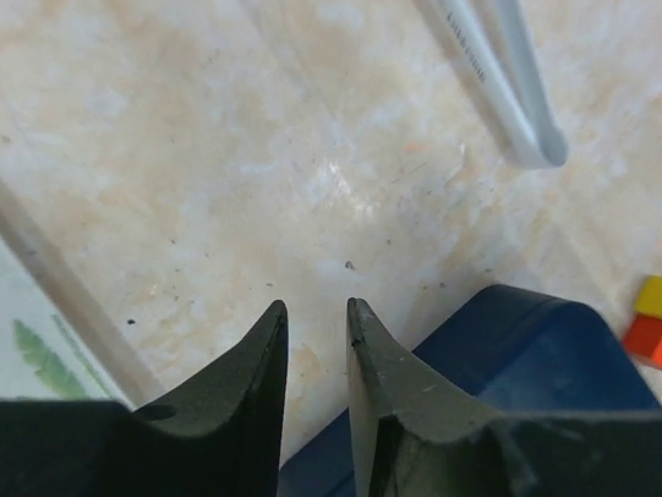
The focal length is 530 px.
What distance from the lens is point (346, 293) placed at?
290mm

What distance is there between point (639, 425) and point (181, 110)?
0.262m

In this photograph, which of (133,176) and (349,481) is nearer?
(349,481)

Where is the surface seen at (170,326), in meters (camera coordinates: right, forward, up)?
(-0.082, 0.269, -0.040)

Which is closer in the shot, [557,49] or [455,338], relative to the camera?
[455,338]

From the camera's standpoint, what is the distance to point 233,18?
26.6cm

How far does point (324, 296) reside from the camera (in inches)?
11.30

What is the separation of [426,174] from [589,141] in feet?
0.351

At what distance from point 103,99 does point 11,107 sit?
4.2 cm

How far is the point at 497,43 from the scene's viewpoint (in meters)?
0.301

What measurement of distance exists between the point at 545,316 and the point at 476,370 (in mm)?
40

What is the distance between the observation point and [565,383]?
250 millimetres

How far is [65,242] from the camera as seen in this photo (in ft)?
0.834

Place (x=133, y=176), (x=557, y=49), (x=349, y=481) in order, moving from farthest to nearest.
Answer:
(x=557, y=49) > (x=133, y=176) > (x=349, y=481)

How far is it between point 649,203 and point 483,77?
0.461ft

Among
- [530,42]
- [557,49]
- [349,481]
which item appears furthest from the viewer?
[557,49]

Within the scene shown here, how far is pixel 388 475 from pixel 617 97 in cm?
32.4

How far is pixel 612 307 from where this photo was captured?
0.331 metres

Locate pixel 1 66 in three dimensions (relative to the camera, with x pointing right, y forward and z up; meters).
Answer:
(-0.156, 0.243, 0.086)

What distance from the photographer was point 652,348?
0.314 meters

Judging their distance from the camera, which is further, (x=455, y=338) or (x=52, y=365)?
(x=455, y=338)

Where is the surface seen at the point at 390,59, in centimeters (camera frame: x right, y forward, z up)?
(3.2, 28.7, 10.3)

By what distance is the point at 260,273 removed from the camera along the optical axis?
0.278 metres
